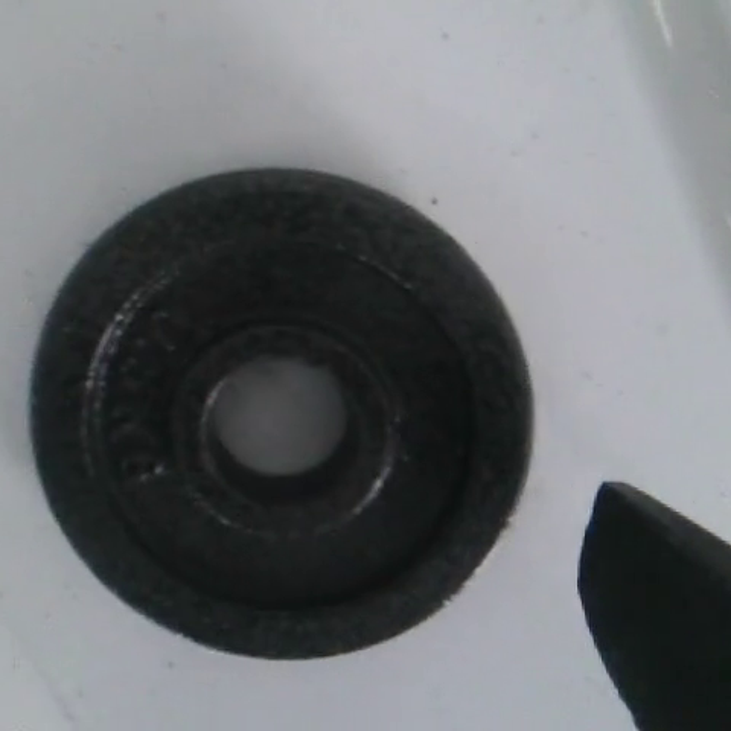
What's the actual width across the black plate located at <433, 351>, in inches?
3.6 inches wide.

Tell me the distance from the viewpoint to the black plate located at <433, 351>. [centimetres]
Its depth is about 13.6 centimetres.

